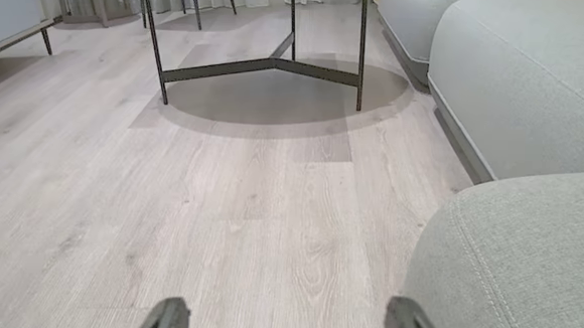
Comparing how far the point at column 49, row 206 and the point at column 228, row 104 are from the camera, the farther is the point at column 228, row 104.
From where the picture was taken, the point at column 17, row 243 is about 1.08 m away.
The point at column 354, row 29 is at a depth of 2.88 m.
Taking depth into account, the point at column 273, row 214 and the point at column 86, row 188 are 0.53 m apart.
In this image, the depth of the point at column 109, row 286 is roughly 0.93 m.
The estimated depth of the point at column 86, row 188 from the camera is 1.30 m.
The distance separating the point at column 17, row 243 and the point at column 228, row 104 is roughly 0.95 m.
